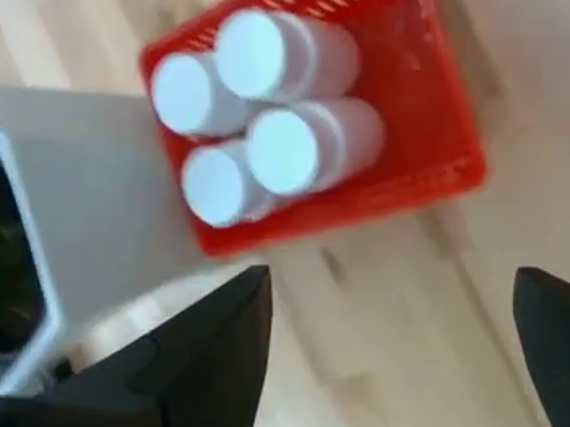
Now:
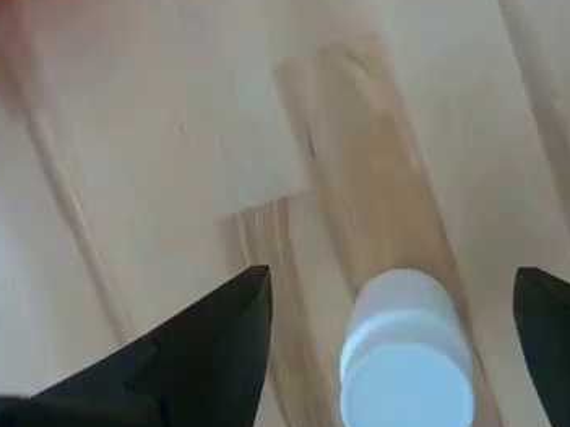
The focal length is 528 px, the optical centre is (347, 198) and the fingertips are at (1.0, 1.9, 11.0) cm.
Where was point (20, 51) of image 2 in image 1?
[452, 216]
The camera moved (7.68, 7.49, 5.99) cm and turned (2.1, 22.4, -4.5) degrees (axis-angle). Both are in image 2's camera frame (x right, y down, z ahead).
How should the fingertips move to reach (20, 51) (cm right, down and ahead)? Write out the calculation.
In image 1: (452, 216)
Lens distortion: small
Corrected for the turn = (452, 216) rotated by (-2.1, -22.4, 4.5) degrees = (241, 236)
Parallax in x = 241 − 20 = 221 px
Pixels from centre = 241 − 347 = -106 px
Depth = (focal length × move right − pixels from centre × move ahead) ÷ parallax = (528 × 7.68 − (-106) × 5.99) ÷ 221 = (4055.04 − (-634.94)) ÷ 221 = 4689.98 ÷ 221 = 21.2 cm
Right of the camera ≈ -13.3 cm
Down from the camera ≈ -6.0 cm
Offset = (right, down, depth) − fingertips = (-13.3, -6.0, 21.2) − (1.0, 1.9, 11.0) = (-14.3, -7.9, 10.2) cm
Between the fingers? no
